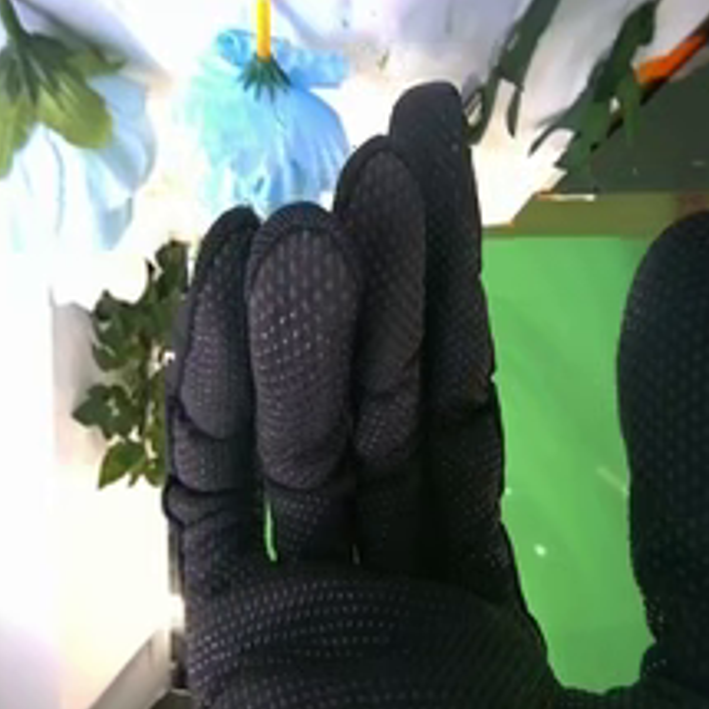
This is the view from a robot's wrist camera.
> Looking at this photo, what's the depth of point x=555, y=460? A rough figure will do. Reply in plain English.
From the viewpoint of this photo, point x=555, y=460 is 115 centimetres away.
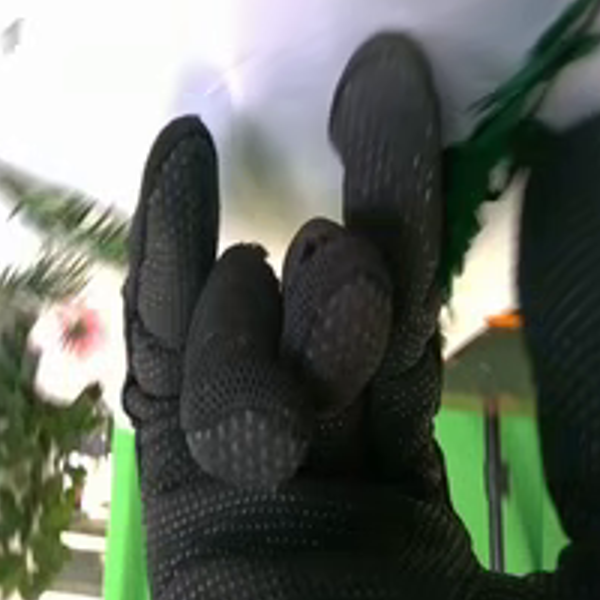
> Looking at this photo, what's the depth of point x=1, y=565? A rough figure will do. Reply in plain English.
From the viewpoint of this photo, point x=1, y=565 is 238 centimetres away.
